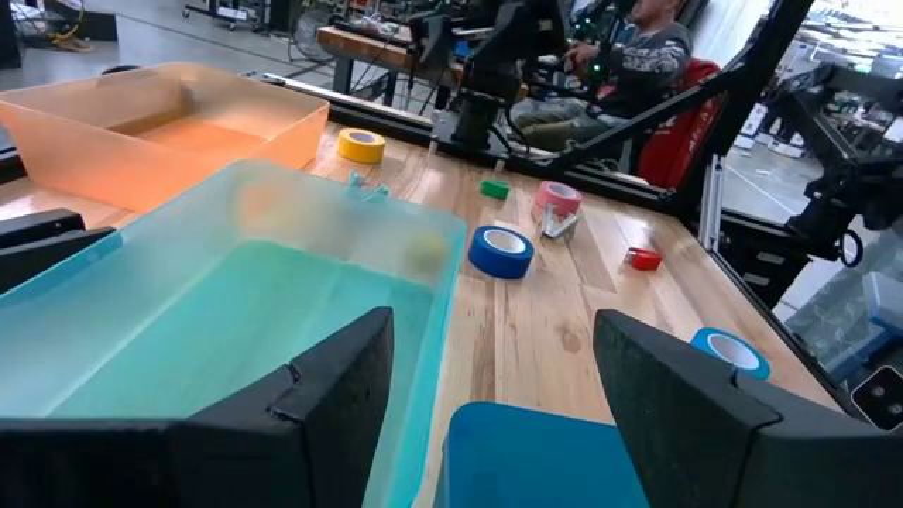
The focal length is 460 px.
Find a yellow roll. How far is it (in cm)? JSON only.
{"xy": [361, 146], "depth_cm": 56.4}
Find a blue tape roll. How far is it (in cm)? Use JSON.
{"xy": [500, 254], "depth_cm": 41.0}
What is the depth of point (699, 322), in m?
0.440
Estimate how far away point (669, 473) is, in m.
0.077
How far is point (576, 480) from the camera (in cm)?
23.5
